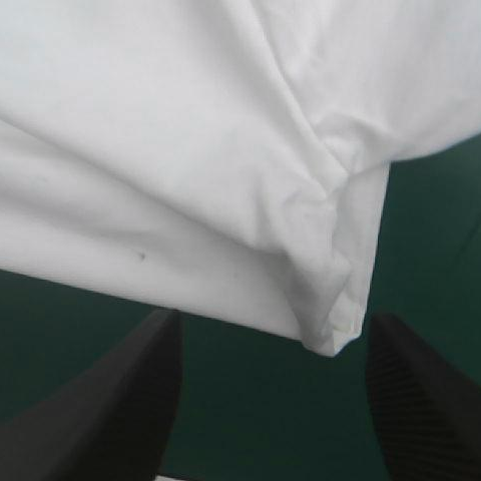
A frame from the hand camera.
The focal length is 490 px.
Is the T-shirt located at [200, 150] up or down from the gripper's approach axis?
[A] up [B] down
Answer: [A] up
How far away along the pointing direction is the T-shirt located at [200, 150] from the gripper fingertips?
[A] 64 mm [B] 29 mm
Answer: [A] 64 mm
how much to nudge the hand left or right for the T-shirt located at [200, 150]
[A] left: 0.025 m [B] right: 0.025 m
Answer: [A] left: 0.025 m
